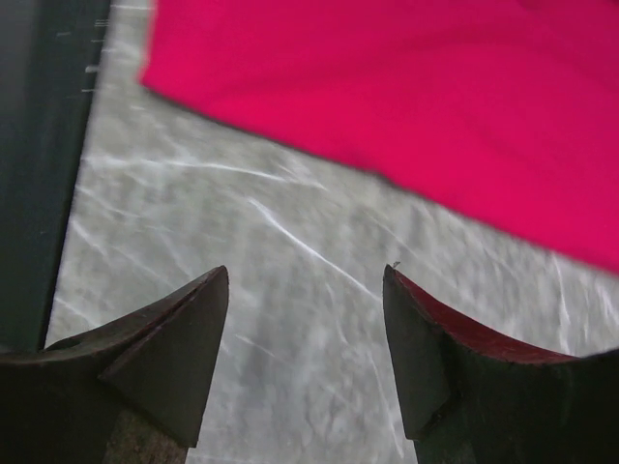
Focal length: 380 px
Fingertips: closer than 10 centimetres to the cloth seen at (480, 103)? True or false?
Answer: false
